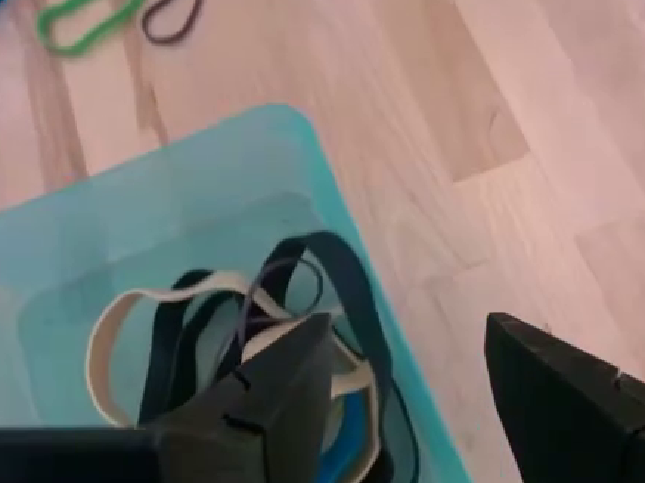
[request] Along the approach direction, how far is the mint-green bin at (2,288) past the fingertips (m)?
[reply] 0.127
[request] Where does the mint-green bin sit laterally compared with the fingertips (m)? Positive means right.
[reply] -0.197
